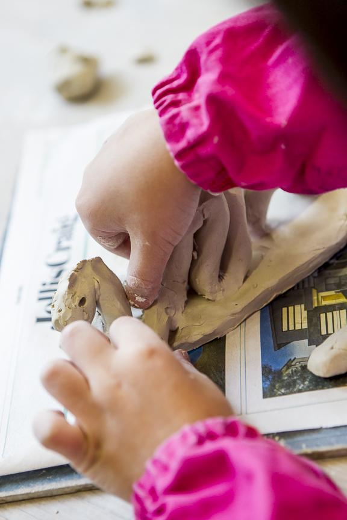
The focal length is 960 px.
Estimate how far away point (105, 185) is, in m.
0.282
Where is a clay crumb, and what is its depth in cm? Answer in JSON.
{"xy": [75, 74], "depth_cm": 45.6}
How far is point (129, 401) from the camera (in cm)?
24.9
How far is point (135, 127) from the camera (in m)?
0.284
